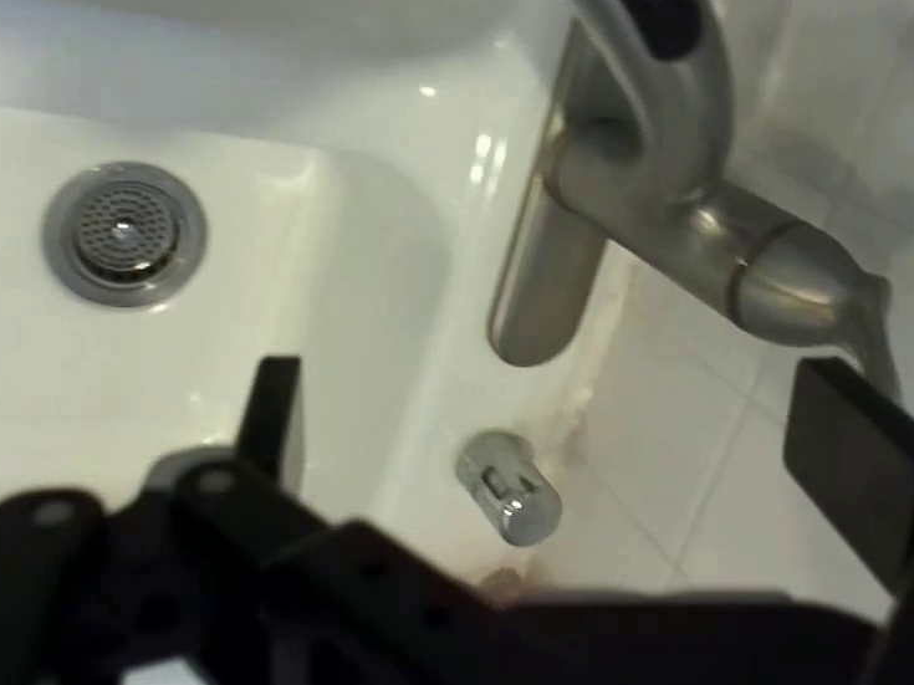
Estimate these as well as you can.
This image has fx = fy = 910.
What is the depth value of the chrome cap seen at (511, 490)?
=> approx. 53.4 cm
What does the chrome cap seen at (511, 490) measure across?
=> approx. 4.2 cm
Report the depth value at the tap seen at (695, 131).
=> approx. 30.6 cm
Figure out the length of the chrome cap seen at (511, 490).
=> approx. 7.7 cm
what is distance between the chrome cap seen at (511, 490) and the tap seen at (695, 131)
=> approx. 28.6 cm
